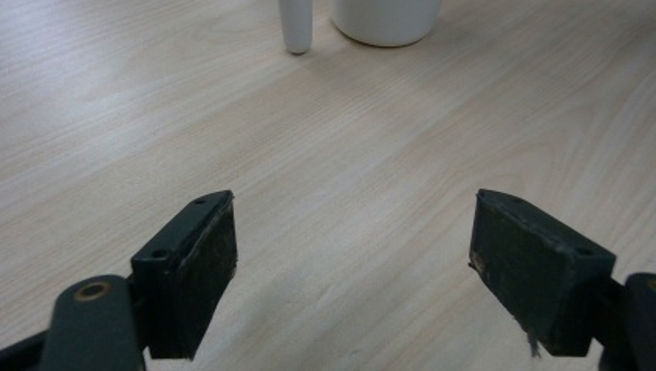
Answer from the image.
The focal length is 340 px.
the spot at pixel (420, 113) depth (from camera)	18 cm.
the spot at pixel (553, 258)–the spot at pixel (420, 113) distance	12 cm.
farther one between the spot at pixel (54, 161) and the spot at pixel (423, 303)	The spot at pixel (54, 161).
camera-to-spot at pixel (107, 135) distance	16 cm.
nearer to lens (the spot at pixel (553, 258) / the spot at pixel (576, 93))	The spot at pixel (553, 258).
